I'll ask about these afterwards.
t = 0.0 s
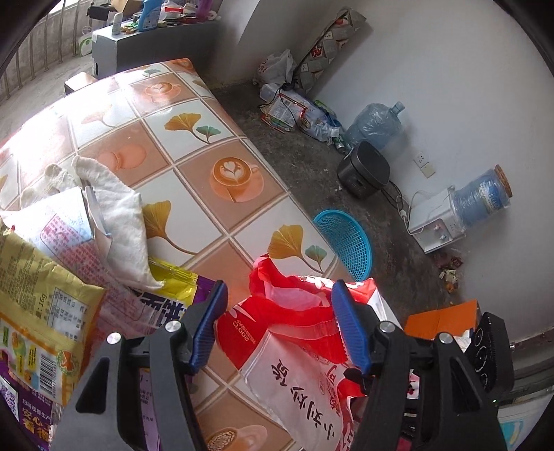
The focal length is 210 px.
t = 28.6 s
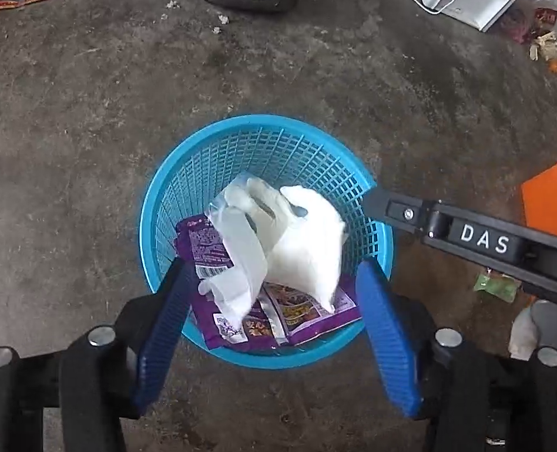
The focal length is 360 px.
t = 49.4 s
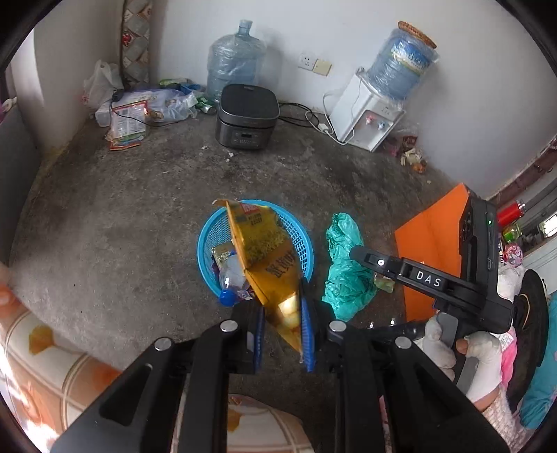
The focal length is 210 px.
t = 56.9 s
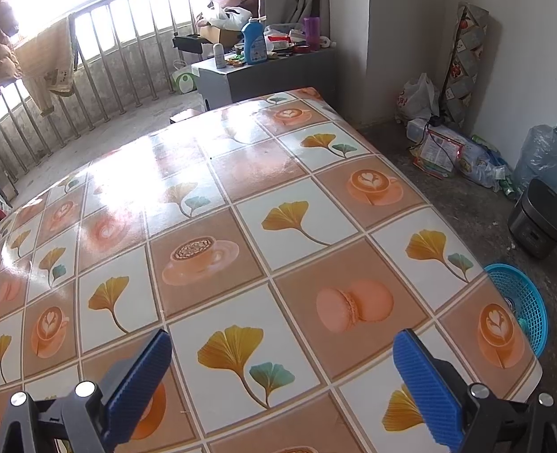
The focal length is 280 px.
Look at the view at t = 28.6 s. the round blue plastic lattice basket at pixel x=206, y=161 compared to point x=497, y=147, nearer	The round blue plastic lattice basket at pixel x=206, y=161
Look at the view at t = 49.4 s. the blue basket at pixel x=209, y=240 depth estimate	461 mm
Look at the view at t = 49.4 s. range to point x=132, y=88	743 mm
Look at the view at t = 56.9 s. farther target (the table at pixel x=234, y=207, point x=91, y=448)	The table at pixel x=234, y=207
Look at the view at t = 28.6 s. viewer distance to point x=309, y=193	409 mm
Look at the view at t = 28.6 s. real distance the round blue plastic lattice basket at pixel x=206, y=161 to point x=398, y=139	456 mm
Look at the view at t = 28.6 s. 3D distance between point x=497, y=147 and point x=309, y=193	655 mm
